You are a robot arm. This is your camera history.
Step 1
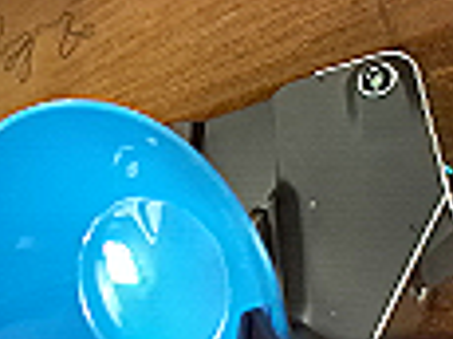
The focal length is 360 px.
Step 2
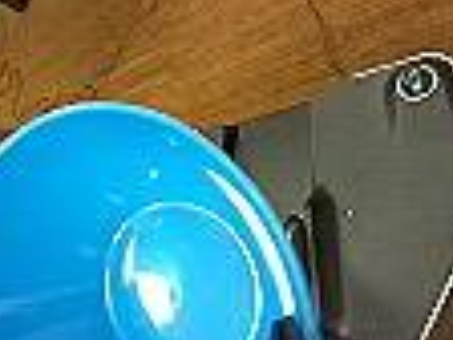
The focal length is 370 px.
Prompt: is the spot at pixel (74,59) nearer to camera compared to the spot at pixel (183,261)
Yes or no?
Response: No

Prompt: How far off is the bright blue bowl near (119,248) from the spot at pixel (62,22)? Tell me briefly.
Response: I'd say 150.2cm.

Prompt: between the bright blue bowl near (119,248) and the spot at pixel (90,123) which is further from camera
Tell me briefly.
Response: The more distant is the bright blue bowl near (119,248).

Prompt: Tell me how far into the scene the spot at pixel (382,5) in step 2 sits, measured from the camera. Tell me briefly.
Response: That's 75.8cm.

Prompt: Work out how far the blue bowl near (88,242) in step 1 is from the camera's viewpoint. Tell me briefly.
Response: About 19.2cm from the camera.

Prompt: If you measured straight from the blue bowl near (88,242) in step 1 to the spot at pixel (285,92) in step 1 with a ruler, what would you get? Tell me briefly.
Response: approx 52.5cm

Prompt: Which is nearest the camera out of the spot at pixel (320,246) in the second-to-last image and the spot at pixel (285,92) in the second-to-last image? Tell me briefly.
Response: The spot at pixel (320,246) in the second-to-last image is in front.

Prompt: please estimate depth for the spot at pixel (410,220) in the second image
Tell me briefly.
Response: It's 47.2cm away.

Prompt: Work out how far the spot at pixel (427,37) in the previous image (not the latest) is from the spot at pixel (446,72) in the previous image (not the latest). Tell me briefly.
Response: 8.2cm or so.

